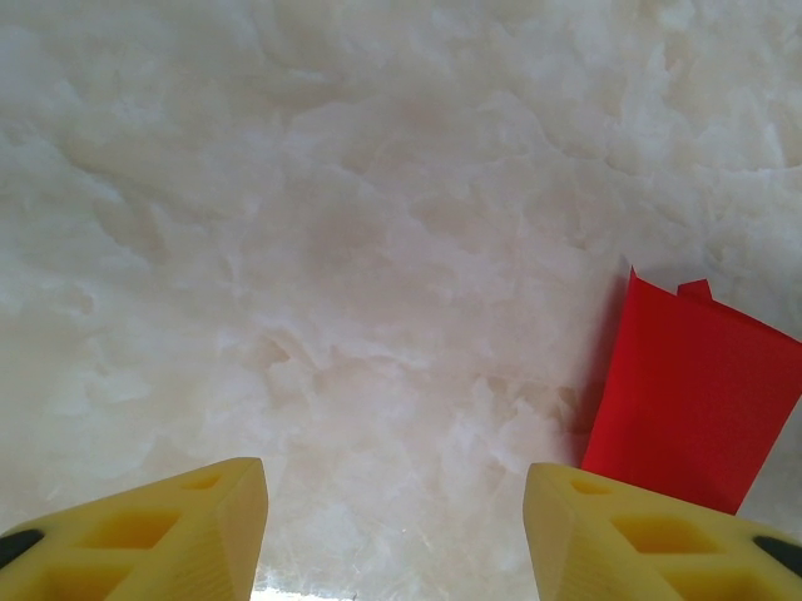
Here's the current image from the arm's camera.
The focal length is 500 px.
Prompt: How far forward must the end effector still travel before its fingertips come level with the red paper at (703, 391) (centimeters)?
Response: 12 cm

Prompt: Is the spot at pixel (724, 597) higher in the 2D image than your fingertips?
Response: no

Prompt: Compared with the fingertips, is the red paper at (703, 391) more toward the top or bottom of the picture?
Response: top

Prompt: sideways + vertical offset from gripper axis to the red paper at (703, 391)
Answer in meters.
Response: 0.14 m to the right, then 0.07 m down

